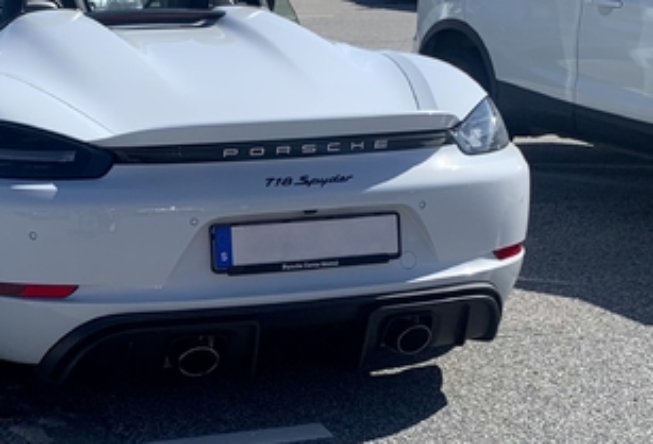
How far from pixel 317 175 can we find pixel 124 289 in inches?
24.5

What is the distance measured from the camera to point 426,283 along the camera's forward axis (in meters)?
3.86

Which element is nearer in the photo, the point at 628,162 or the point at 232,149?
the point at 232,149

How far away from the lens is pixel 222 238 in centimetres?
364

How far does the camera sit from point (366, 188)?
376 centimetres

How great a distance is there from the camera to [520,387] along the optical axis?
438 cm

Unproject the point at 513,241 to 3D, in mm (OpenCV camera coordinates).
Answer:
(558, 56, 4105)

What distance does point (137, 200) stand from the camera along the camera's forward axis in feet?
11.7

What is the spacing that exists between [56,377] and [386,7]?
21.5m

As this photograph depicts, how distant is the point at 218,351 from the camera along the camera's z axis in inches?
146

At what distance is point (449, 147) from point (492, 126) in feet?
0.88

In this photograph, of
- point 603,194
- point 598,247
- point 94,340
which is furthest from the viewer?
point 603,194

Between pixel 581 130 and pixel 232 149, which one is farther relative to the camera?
pixel 581 130

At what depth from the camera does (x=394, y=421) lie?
4.06 metres

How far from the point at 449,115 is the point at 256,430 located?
109 cm

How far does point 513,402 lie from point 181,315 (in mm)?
1200

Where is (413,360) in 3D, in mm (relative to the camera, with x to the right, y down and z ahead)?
(293, 469, 4628)

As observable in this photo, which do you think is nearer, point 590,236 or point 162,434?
point 162,434

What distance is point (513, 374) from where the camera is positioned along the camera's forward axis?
4.50m

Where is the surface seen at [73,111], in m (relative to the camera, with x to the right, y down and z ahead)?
(-0.72, -0.31, 3.74)

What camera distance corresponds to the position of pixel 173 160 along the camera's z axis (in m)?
3.63

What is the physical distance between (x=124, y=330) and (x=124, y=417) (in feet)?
1.82

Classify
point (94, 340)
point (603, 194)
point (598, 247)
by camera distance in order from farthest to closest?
point (603, 194), point (598, 247), point (94, 340)
